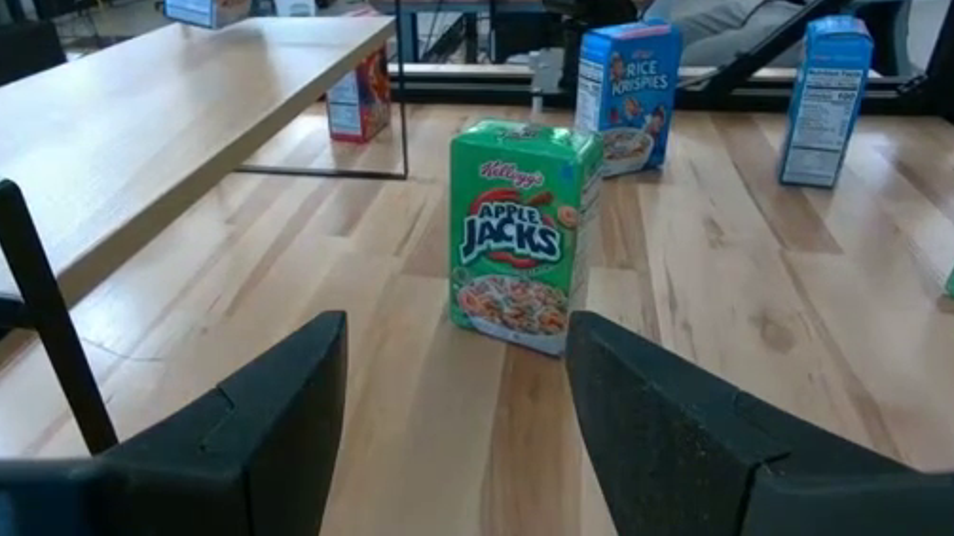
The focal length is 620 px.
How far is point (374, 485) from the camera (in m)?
0.28
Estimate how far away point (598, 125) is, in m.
0.53
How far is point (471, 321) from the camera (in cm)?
36.6
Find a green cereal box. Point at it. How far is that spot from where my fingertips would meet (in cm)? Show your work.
Where the fingertips would meet: pixel (466, 341), depth ≈ 11.0 cm
Green cereal box: pixel (526, 165), depth ≈ 30.6 cm
Forward = object depth − fingertip depth = 30.6 − 11.0 = 19.6 cm
Right of the fingertips ≈ 4.8 cm
Down from the fingertips ≈ -5.3 cm
Total distance = √(forward² + right² + down²) = √(19.6² + 4.8² + (-5.3)²) = 20.9 cm
